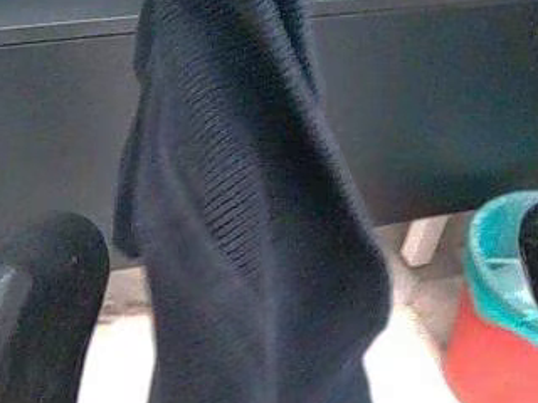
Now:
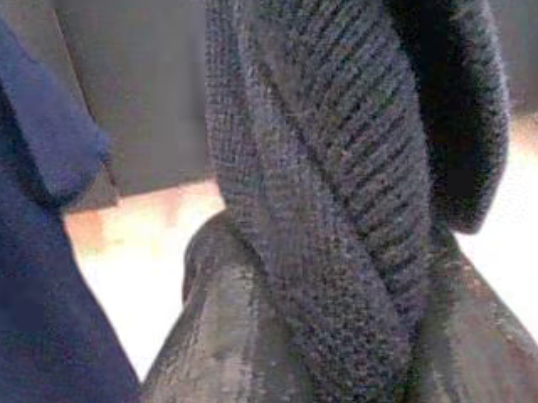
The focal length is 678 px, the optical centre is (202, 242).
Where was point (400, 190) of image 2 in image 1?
moved
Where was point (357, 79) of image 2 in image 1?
moved
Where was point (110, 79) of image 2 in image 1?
out of view
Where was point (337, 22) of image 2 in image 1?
moved
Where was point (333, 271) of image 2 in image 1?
moved
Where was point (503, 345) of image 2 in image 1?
on the gripper
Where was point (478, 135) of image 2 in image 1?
on the gripper
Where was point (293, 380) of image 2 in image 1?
on the gripper
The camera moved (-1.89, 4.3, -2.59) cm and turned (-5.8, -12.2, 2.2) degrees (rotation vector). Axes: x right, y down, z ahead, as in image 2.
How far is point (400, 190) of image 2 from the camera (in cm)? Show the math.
Match in image 1: it moved, so can't triangulate
Estimated depth ≈ 6.1 cm
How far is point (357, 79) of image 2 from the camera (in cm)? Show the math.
Match in image 1: it moved, so can't triangulate
Estimated depth ≈ 5.9 cm
